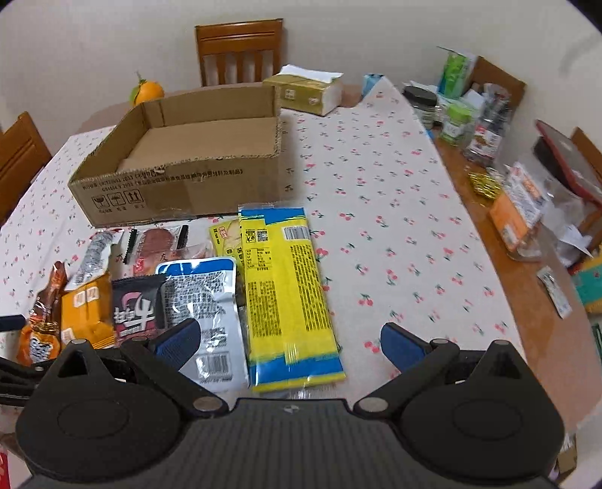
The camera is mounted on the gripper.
closest between the spot at x=291, y=228 and the yellow pack located at x=286, y=290 - The yellow pack located at x=286, y=290.
the spot at x=241, y=91 compared to the spot at x=365, y=54, nearer - The spot at x=241, y=91.
nearer the camera, the spot at x=465, y=228 or the spot at x=210, y=425 - The spot at x=210, y=425.
the spot at x=224, y=226 rearward offset from the spot at x=373, y=356 - 0.058 meters.
